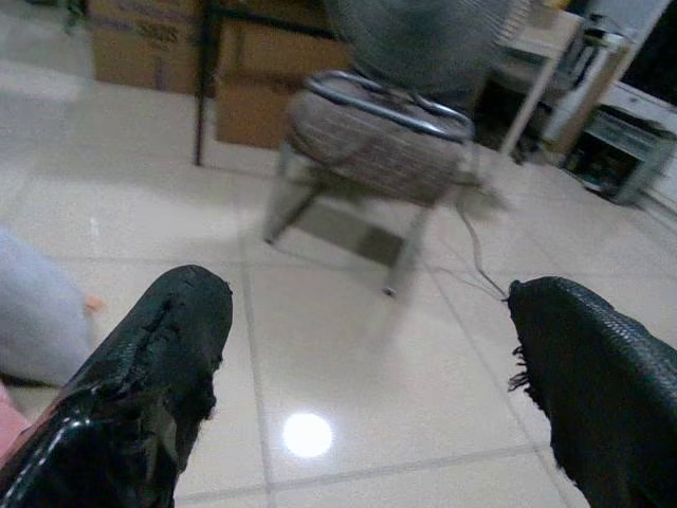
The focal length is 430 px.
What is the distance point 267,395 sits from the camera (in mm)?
823

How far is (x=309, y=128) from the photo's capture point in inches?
36.52

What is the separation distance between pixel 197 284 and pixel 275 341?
2.832ft

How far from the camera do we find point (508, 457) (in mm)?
842

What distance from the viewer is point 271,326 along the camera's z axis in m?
0.951

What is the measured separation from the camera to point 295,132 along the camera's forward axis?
3.098 ft

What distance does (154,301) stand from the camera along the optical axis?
0.251 feet

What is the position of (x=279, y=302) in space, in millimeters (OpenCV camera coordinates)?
(-140, 120, 1010)

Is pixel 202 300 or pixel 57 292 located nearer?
pixel 202 300

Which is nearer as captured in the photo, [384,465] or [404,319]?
[384,465]

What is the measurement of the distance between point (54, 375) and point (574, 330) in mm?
805

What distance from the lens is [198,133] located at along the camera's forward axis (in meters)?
1.348

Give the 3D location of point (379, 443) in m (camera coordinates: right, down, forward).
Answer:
(0.073, 0.357, 0.802)

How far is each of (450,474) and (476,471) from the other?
0.185 feet

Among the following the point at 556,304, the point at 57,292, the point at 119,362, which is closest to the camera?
the point at 119,362

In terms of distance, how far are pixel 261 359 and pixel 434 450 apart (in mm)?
376

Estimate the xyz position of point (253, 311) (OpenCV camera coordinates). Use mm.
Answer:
(-193, 137, 971)

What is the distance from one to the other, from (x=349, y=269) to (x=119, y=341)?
1106mm

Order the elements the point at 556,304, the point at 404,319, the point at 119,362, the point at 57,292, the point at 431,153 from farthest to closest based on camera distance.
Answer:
the point at 404,319, the point at 431,153, the point at 57,292, the point at 556,304, the point at 119,362

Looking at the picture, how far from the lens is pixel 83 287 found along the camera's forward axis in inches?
35.78

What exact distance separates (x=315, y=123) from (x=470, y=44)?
0.366 metres

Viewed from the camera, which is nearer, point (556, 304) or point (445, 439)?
point (556, 304)

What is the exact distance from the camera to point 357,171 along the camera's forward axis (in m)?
0.946
